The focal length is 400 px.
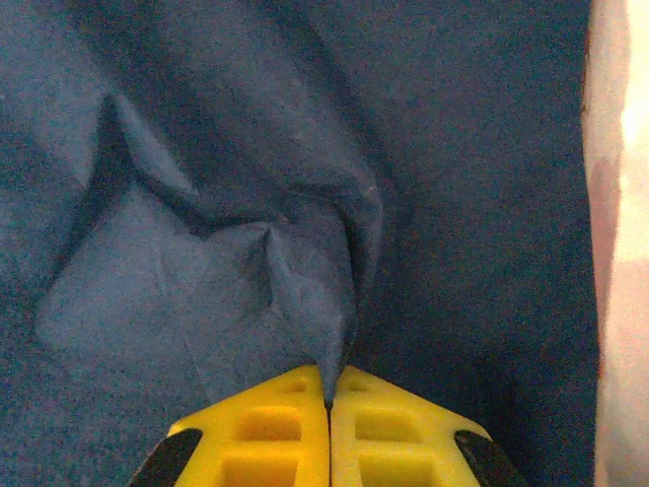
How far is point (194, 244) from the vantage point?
3.73 inches

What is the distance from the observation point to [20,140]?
0.10 metres

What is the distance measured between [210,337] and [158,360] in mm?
17

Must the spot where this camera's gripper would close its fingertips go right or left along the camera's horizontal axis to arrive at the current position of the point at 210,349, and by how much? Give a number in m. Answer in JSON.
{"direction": "left", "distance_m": 0.029}

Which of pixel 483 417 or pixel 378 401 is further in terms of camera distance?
pixel 483 417

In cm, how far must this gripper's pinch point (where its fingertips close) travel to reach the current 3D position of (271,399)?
2.3

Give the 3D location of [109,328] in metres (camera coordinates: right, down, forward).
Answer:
(-0.055, 0.022, 0.101)

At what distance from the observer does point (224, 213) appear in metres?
0.10

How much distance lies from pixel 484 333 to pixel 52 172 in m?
0.12

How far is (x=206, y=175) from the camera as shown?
9.9 cm

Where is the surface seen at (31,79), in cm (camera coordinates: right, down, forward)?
(-7.2, -4.1, 9.8)

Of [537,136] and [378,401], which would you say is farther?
[537,136]

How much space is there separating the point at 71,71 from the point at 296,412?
9.7cm

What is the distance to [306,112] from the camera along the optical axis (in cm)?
10.1

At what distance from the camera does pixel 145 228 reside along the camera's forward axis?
0.10m

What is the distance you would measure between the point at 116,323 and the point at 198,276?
2.8 cm

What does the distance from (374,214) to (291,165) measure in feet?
0.08

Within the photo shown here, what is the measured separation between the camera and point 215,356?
9.9 cm

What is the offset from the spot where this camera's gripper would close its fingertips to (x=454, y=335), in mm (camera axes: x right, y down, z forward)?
(34, -9, 14)

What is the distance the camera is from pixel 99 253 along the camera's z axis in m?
0.10

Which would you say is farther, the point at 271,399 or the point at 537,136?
the point at 537,136

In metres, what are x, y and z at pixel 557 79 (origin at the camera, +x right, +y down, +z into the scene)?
(0.064, -0.045, 0.108)

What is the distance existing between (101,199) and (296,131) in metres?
0.05

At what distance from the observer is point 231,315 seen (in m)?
0.10
